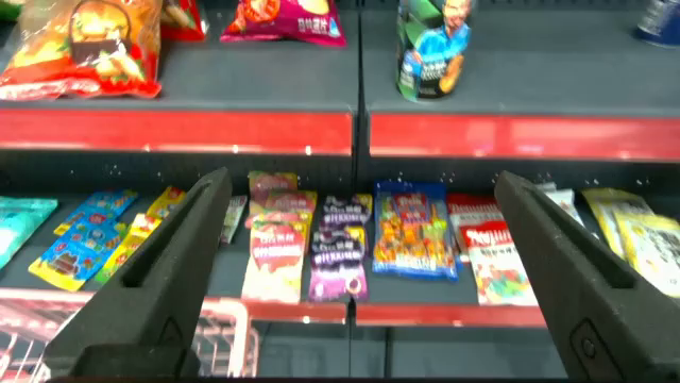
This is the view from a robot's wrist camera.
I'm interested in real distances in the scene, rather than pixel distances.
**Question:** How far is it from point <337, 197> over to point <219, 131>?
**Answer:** 47.0 centimeters.

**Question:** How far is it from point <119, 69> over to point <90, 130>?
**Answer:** 7.0 centimeters.

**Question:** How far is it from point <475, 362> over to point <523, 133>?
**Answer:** 83.8 centimeters.

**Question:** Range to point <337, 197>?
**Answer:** 79.6 centimeters.

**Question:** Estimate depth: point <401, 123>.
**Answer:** 33.0 centimeters.

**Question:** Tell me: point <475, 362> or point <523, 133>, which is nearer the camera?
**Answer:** Point <523, 133>.

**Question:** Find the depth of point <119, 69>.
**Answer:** 35.0 centimeters.

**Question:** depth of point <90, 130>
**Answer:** 35.9 centimeters.

